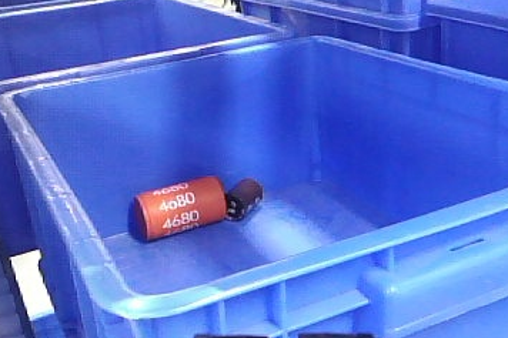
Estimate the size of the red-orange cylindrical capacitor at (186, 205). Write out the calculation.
True size ≈ 8.6 cm
Opposite edges: (133, 220), (224, 195)
Apparent size = √((224 - 133)² + (220 - 195)²) = 94 px
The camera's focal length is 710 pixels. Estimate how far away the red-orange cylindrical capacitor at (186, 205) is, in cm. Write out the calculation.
Distance from the camera = focal length · true size / apparent size = 710 · 8.6 / 94 = 65.0 cm
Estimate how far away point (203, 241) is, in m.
0.639
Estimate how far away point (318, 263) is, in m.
0.289
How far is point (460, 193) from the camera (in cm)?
53.7
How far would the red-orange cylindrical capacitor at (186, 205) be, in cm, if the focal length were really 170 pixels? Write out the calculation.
Distance from the camera = focal length · true size / apparent size = 170 · 8.6 / 94 = 15.6 cm
